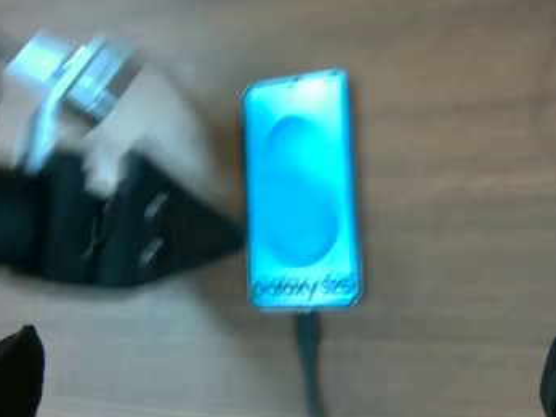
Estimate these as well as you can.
open gripper how much for the phone seen at (300, 146)?
Around 0.070 meters
Length of the phone seen at (300, 146) (longest side)?
Around 0.147 meters
